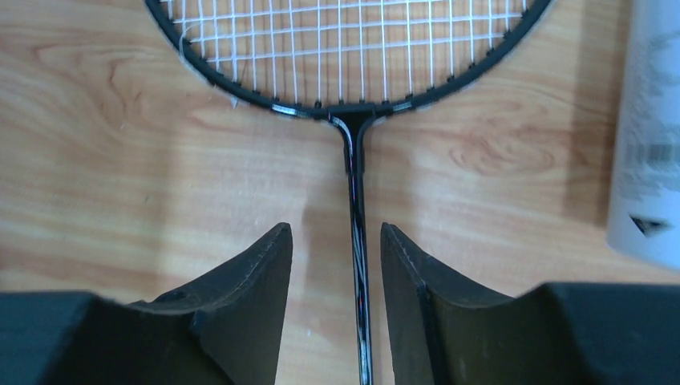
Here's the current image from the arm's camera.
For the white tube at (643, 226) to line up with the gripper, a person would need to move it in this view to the left.
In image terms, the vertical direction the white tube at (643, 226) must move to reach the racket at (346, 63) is up.
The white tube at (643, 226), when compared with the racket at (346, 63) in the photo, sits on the right.
